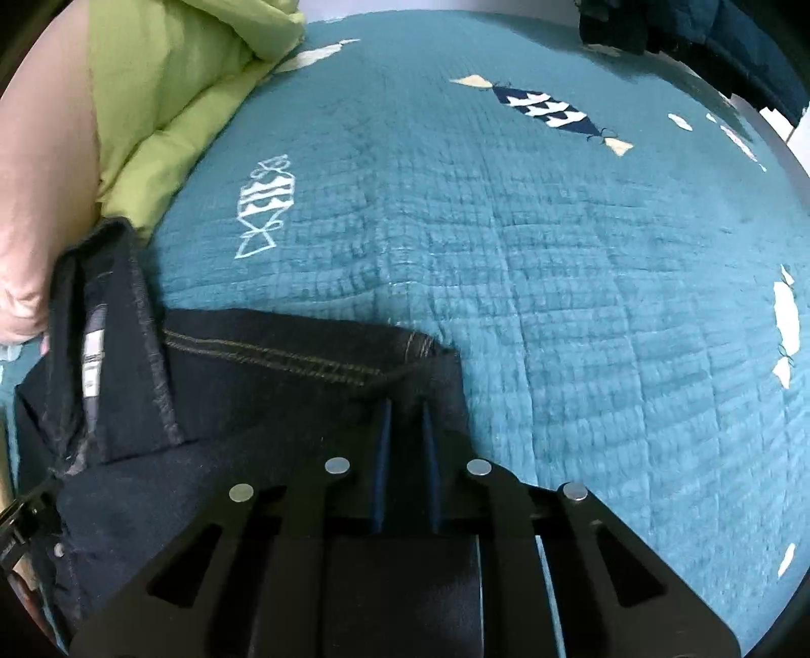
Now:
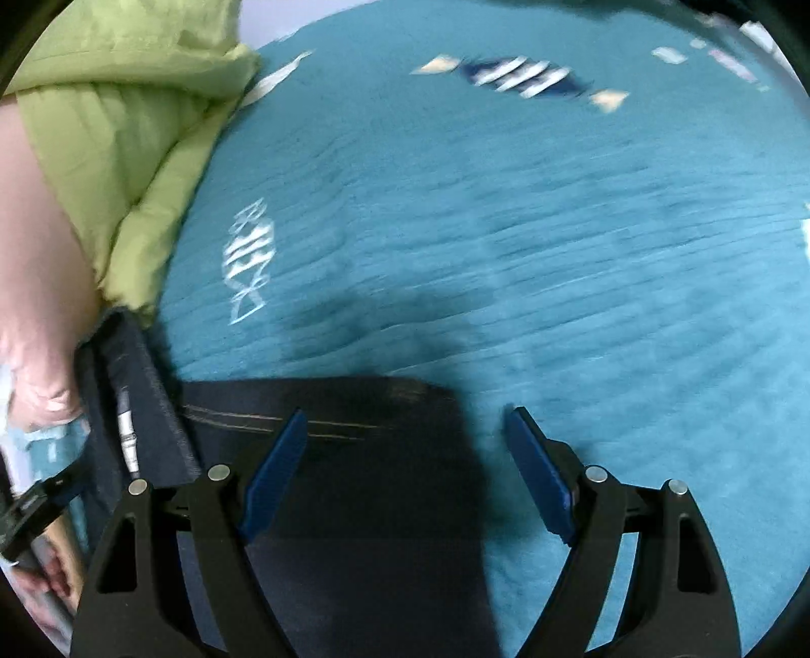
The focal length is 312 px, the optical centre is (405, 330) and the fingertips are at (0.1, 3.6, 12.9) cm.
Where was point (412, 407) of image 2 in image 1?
[417, 357]
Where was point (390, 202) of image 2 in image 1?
[418, 180]
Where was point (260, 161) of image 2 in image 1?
[292, 121]
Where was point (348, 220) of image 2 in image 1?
[376, 187]
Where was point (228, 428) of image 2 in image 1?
[213, 357]
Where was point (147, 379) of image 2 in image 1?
[133, 295]
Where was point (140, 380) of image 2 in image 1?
[123, 297]
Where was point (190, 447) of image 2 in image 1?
[164, 372]
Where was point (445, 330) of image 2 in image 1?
[454, 296]
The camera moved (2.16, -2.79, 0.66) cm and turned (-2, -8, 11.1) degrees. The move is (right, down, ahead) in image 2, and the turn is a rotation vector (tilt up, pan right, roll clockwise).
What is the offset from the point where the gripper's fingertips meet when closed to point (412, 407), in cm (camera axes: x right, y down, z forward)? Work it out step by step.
Match in image 1: (417, 357)
Lens distortion: small
With the camera's turn undone = (417, 357) rotated by (2, 8, -11.1) degrees = (465, 339)
Disparity in y = 339 - 407 = -68 px
Pixels from centre = 339 - 330 = 9 px
Depth = (focal length · move down - pixels from centre · move ahead) / disparity = (312 · (-2.79) - 9 · 0.66) / (-68) = (-870.48 - 5.94) / (-68) = -876.42 / (-68) = 12.9 cm
Right of the camera = (x - centre x) · depth / focal length = (412 - 405) · 12.9 / 312 = 0.3 cm
Down from the camera = (y - centre y) · depth / focal length = (407 - 330) · 12.9 / 312 = 3.2 cm
Offset = (right, down, depth) - fingertips = (0.3, 3.2, 12.9) - (0.1, 3.6, 12.9) = (0.2, -0.4, 0.0) cm
Would closing now pinch that exact spot? yes
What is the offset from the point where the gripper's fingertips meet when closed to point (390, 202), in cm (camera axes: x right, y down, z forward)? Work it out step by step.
Match in image 1: (418, 180)
Lens distortion: small
With the camera's turn undone = (418, 180) rotated by (2, 8, -11.1) degrees = (431, 161)
Disparity in x = 431 - 390 = 41 px
Pixels from centre = 431 - 405 = 26 px
Depth = (focal length · move right - pixels from centre · move ahead) / disparity = (312 · 2.16 - 26 · 0.66) / 41 = (673.92 - 17.16) / 41 = 656.76 / 41 = 16.0 cm
Right of the camera ≈ -0.8 cm
Down from the camera ≈ -7.0 cm
Offset = (right, down, depth) - fingertips = (-0.8, -7.0, 16.0) - (0.1, 3.6, 12.9) = (-0.9, -10.6, 3.1) cm
Would closing now pinch that exact spot? no
